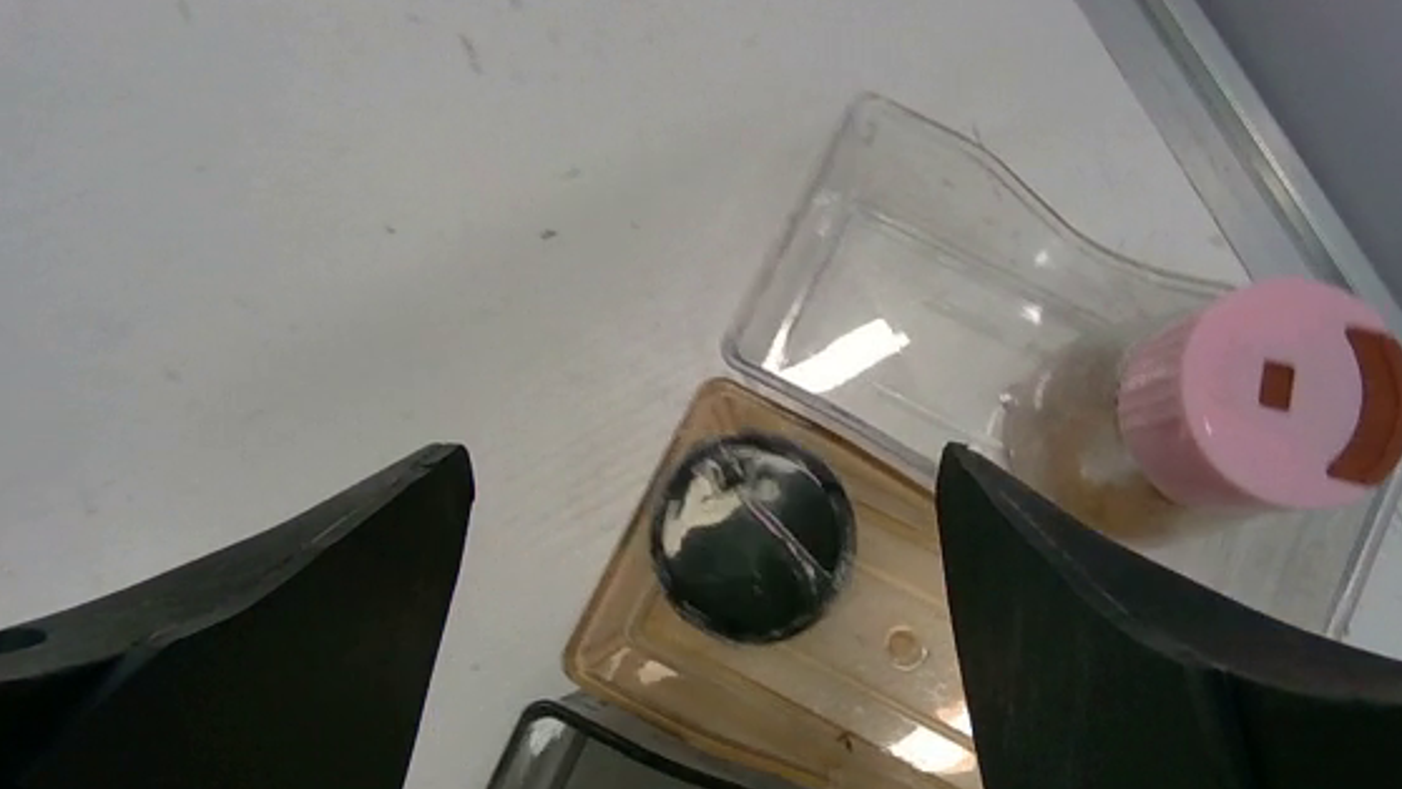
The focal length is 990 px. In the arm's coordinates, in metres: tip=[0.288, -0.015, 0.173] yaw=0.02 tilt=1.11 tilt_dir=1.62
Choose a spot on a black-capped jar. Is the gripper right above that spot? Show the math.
Black-capped jar: at (757, 538)
Going straight down, the gripper lands at: (721, 497)
Offset right in the image ~ 0.007 m
Offset up in the image ~ -0.008 m
Image right, in the arm's axes = (cos(yaw), sin(yaw)) = (cos(0.02), sin(0.02)) = (1.000, 0.020)
Image up, in the arm's axes = (-sin(yaw), cos(yaw)) = (-0.020, 1.000)
Move = offset right * image right + offset up * image up = 0.007 * (1.000, 0.020) + (-0.008) * (-0.020, 1.000) = (0.007, -0.008) m
Target = tip + move = (0.288, -0.015) + (0.007, -0.008) = (0.295, -0.023) m
Distance to move = sqrt(0.007**2 + (-0.008)**2) = 0.011 m
Lined up (within 0.02 m)? 0.011 < 0.02, so yes
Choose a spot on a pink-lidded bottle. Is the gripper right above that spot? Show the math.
Pink-lidded bottle: at (1270, 395)
Going straight down, the gripper lands at: (721, 497)
Offset right in the image ~ 0.107 m
Offset up in the image ~ 0.020 m
Image right, in the arm's axes = (cos(yaw), sin(yaw)) = (cos(0.02), sin(0.02)) = (1.000, 0.020)
Image up, in the arm's axes = (-sin(yaw), cos(yaw)) = (-0.020, 1.000)
Move = offset right * image right + offset up * image up = 0.107 * (1.000, 0.020) + 0.020 * (-0.020, 1.000) = (0.107, 0.022) m
Target = tip + move = (0.288, -0.015) + (0.107, 0.022) = (0.395, 0.007) m
Distance to move = sqrt(0.107**2 + 0.022**2) = 0.109 m
Lined up (within 0.02 m)? 0.109 >= 0.02, so no
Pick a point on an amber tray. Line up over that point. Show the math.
Amber tray: at (940, 714)
Going straight down, the gripper lands at: (721, 497)
Offset right in the image ~ 0.056 m
Offset up in the image ~ -0.054 m
Image right, in the arm's axes = (cos(yaw), sin(yaw)) = (cos(0.02), sin(0.02)) = (1.000, 0.020)
Image up, in the arm's axes = (-sin(yaw), cos(yaw)) = (-0.020, 1.000)
Move = offset right * image right + offset up * image up = 0.056 * (1.000, 0.020) + (-0.054) * (-0.020, 1.000) = (0.057, -0.053) m
Target = tip + move = (0.288, -0.015) + (0.057, -0.053) = (0.345, -0.068) m
Distance to move = sqrt(0.057**2 + (-0.053)**2) = 0.078 m
Already lined up (within 0.02 m)? 0.078 >= 0.02, so no
